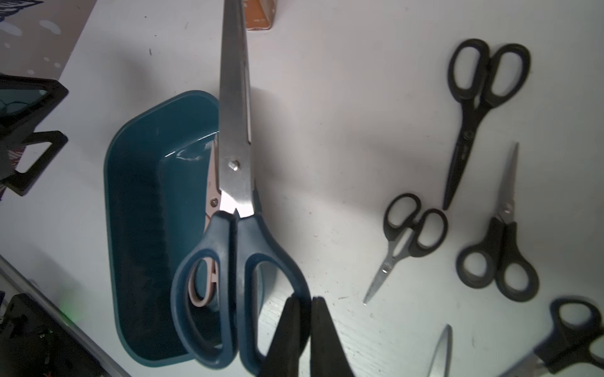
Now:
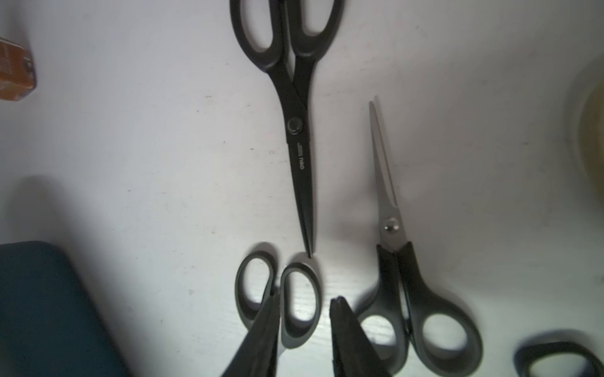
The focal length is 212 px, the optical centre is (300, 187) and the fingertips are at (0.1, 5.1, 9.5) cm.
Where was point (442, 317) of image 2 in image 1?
[519, 267]
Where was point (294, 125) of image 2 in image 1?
[469, 135]
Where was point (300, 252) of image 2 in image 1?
[438, 205]
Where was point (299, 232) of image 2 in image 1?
[442, 193]
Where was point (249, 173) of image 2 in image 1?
[421, 149]
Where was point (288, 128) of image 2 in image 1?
[464, 135]
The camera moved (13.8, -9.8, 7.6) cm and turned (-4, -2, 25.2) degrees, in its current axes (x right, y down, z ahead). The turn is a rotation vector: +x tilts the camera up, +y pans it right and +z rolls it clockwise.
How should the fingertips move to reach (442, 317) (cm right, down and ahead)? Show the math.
Same point in image 1: (519, 267)
Lens distortion: small
With the camera's turn undone = (519, 267) rotated by (4, 2, -25.2) degrees = (544, 149)
Parallax in y = 149 - 317 = -168 px
Pixels from centre = 149 - 187 = -38 px
Depth = (focal length * move down - pixels from centre * move ahead) / parallax = (212 * (-9.8) - (-38) * 7.6) / (-168) = (-2077.6 - (-288.8)) / (-168) = -1788.8 / (-168) = 10.6 cm
Right of the camera ≈ 7.1 cm
Down from the camera ≈ 6.0 cm
Offset = (right, down, depth) - fingertips = (7.1, 6.0, 10.6) - (0.1, 5.1, 9.5) = (7.0, 0.9, 1.1) cm
If I closed now, would that point be between the fingertips? no
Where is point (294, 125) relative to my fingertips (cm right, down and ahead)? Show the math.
Same point in image 1: (469, 135)
Lens distortion: small
With the camera's turn undone = (469, 135) rotated by (4, 2, -25.2) degrees = (443, 44)
Parallax in x = 443 - 294 = 149 px
Pixels from centre = 443 - 300 = 143 px
Depth = (focal length * move right - pixels from centre * move ahead) / parallax = (212 * 13.8 - 143 * 7.6) / 149 = (2925.6 - 1086.8) / 149 = 1838.8 / 149 = 12.3 cm
Right of the camera ≈ -0.3 cm
Down from the camera ≈ -3.4 cm
Offset = (right, down, depth) - fingertips = (-0.3, -3.4, 12.3) - (0.1, 5.1, 9.5) = (-0.4, -8.5, 2.8) cm
If I closed now, would that point be between the fingertips? no
